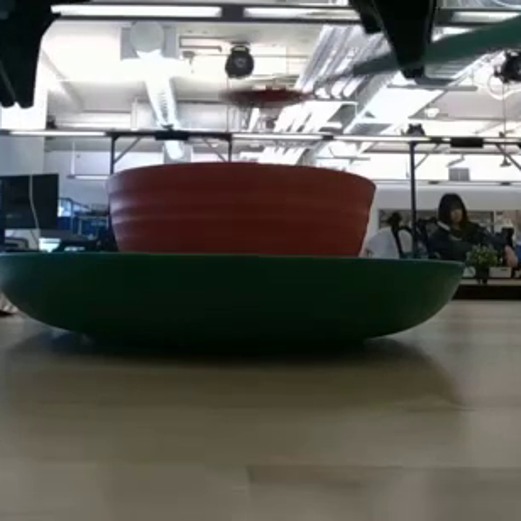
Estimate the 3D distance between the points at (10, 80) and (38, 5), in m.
0.086
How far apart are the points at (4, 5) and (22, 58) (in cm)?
6.9
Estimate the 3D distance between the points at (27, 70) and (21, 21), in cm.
4.5
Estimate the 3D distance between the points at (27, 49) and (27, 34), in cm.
1.1
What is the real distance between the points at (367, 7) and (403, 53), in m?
0.060
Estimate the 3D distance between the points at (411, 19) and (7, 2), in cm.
25.1
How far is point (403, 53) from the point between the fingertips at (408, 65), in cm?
0.8
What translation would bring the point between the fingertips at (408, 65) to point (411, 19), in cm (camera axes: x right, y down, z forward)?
-0.1, -2.4, -0.8
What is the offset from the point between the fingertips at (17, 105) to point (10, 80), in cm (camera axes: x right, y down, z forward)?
0.6, -1.3, -3.3
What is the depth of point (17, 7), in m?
0.354
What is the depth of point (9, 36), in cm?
41.6
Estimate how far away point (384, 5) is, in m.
0.320
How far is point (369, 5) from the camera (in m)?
0.357
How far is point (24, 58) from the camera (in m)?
0.428
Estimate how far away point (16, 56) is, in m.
0.423
